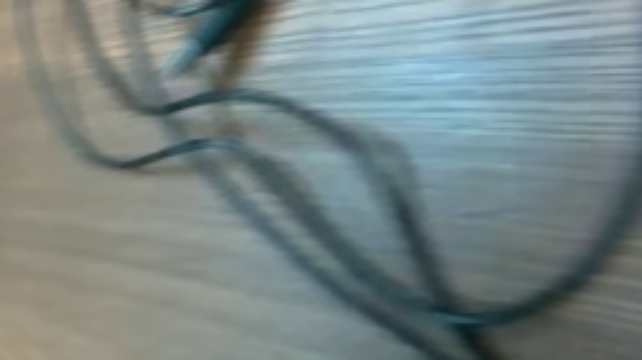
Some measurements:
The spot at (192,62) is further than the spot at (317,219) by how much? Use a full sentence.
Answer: The depth of the spot at (192,62) exceeds that of the spot at (317,219) by 5.6 cm.
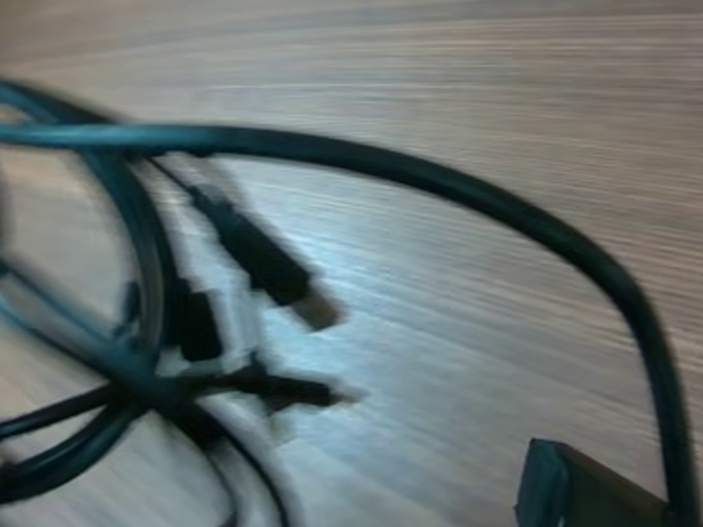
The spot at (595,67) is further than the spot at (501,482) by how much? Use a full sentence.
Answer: The depth of the spot at (595,67) exceeds that of the spot at (501,482) by 5.5 cm.
